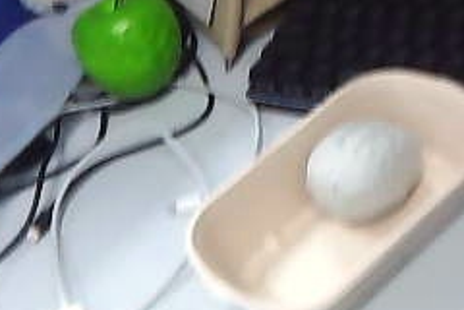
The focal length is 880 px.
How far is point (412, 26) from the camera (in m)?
0.589
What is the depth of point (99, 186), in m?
0.634
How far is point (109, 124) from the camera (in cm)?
68.1
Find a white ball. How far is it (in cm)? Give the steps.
Position in the image: (362, 171)
Edges: (306, 171), (420, 171)
Size in the image = 420 − 306 = 114 px
True size ≈ 6.6 cm
Distance = focal length × true size ÷ size in the image = 880 × 6.6 ÷ 114 = 50.9 cm
